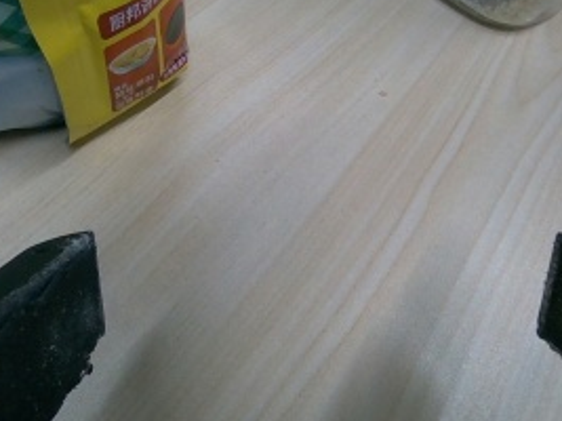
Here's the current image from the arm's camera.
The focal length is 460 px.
**Question:** Tell me the distance between the camera and the yellow spouted pouch at (x=102, y=38). (Unit: cm) Number only.
**Answer:** 10.7

**Question:** Checking: how far is point (x=462, y=222) from my camera right now (cm)? Number only.
**Answer:** 14.2

**Question:** What depth would a depth sensor at the camera report for point (x=112, y=144) (cm)? Number only.
**Answer:** 14.1

**Question:** Is it more than 31 centimeters from the camera to point (x=447, y=224)? (yes/no)
**Answer:** No

**Question:** Looking at this photo, is point (x=59, y=34) or point (x=377, y=299) farther from where the picture was taken?
**Answer:** point (x=377, y=299)

**Question:** is point (x=531, y=335) further away than 6 centimeters from cam
(yes/no)
**Answer:** Yes

